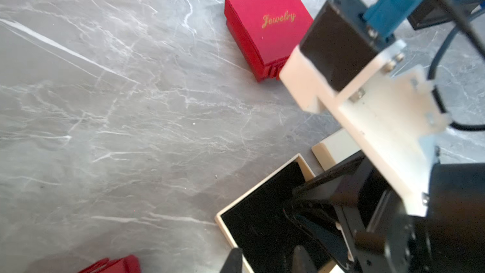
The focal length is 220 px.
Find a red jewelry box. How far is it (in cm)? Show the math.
Position in the image: (268, 16)
Opposite edges: (238, 45), (305, 8)
Span in pixels = sqrt((305 - 238)^2 + (45 - 8)^2) = 77 px
Actual span ≈ 8.7 cm
Distance from the camera = focal length * actual span / span in pixels = 220 * 8.7 / 77 = 24.9 cm
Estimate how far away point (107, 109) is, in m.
0.196
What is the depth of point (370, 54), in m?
0.088
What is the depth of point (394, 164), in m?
0.096
